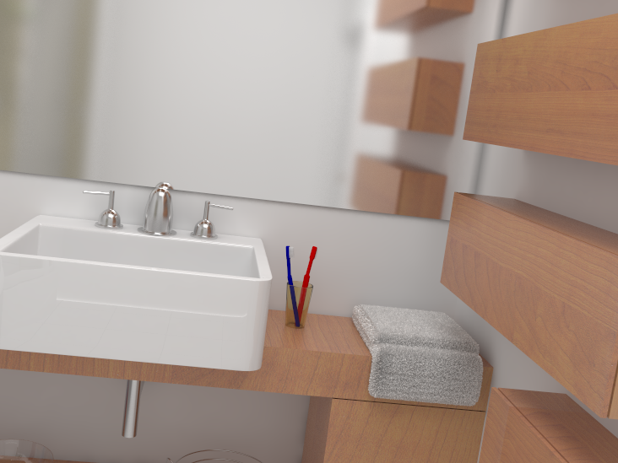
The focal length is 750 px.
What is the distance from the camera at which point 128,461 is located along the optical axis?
7.61 feet

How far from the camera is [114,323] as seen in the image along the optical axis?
1685 mm

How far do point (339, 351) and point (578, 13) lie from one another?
1.01 meters

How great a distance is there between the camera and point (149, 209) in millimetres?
2088

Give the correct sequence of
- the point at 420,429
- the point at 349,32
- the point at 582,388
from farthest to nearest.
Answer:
1. the point at 349,32
2. the point at 420,429
3. the point at 582,388

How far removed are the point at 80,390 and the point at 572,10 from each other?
172 centimetres

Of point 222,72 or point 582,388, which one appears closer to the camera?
point 582,388

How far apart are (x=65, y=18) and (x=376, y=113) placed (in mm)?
926

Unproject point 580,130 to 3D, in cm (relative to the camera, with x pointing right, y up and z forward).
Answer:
(47, 18, 132)

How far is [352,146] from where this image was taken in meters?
2.22

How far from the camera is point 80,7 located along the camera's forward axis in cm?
207

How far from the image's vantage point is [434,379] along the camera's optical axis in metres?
1.96

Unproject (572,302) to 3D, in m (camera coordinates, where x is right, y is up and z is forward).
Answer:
(0.45, -0.12, 1.29)

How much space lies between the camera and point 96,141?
7.00ft

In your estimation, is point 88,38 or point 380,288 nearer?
point 88,38

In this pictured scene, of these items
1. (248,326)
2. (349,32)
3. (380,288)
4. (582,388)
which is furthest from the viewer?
(380,288)

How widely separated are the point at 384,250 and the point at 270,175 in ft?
1.38

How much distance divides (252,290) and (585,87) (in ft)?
2.69

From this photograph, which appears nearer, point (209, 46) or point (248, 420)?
point (209, 46)

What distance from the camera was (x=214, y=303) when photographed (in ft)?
5.59

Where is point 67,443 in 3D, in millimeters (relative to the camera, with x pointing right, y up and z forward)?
(-741, -651, 2289)

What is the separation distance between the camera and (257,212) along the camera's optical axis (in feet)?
7.32

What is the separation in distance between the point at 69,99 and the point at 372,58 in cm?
88
